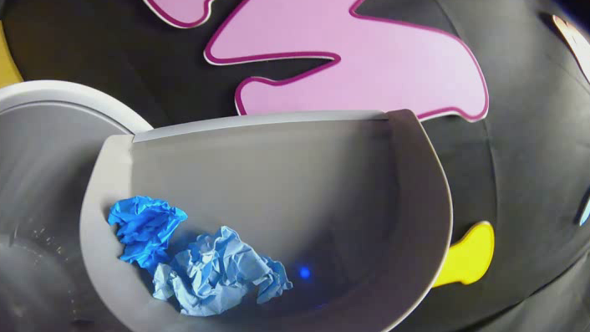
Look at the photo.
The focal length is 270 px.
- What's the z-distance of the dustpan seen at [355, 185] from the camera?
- roughly 14.9 centimeters
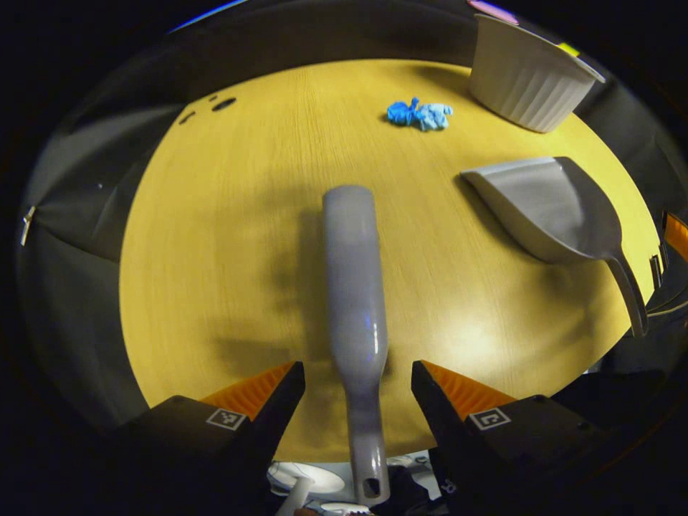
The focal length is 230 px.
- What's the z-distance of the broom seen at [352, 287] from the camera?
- roughly 12.9 centimeters
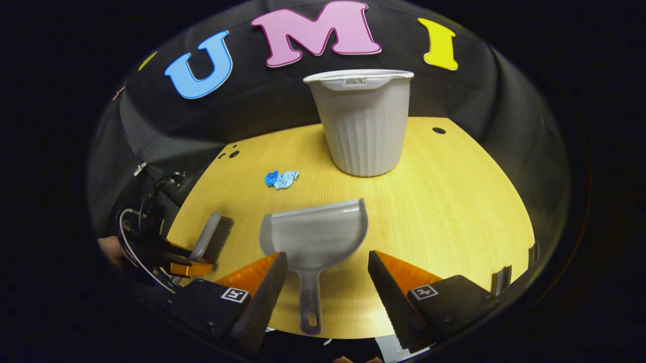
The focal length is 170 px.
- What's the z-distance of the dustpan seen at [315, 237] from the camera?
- roughly 25.8 centimeters
